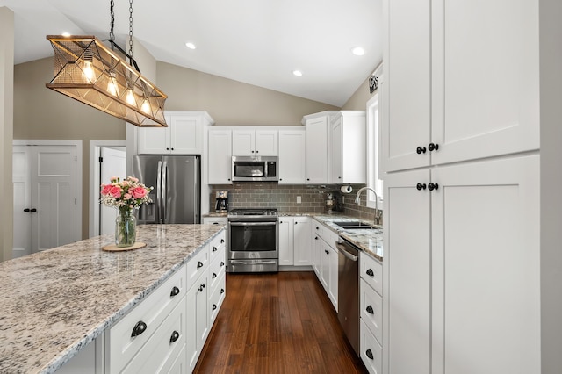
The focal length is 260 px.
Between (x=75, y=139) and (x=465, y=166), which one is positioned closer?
(x=465, y=166)

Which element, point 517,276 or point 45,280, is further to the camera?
point 45,280

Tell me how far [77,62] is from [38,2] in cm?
309

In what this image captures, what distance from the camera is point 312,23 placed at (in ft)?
8.13

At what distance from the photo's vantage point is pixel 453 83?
0.81m

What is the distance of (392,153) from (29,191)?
5794 millimetres

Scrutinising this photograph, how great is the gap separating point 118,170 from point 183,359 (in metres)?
4.52

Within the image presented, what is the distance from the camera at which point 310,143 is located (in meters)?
4.03

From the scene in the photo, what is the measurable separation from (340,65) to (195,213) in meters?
2.78

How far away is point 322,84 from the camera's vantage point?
12.5 ft

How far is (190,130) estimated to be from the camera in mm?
3879

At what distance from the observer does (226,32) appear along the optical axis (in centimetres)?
302

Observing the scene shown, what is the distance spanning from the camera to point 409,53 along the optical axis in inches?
42.2

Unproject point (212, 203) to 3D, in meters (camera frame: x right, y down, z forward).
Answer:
(-1.19, 0.28, 4.43)

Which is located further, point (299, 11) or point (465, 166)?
point (299, 11)

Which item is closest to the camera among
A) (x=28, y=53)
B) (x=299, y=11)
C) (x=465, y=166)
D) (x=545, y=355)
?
(x=545, y=355)

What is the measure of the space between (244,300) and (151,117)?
213 centimetres

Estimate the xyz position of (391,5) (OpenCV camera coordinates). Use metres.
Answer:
(0.54, -0.88, 1.25)

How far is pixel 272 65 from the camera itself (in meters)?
3.59

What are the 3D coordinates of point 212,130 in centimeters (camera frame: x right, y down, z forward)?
(-111, -91, 412)

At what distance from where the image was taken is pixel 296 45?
2.92 meters

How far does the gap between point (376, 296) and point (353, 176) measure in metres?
2.03

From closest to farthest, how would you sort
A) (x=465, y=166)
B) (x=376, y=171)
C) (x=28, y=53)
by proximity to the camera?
(x=465, y=166), (x=376, y=171), (x=28, y=53)
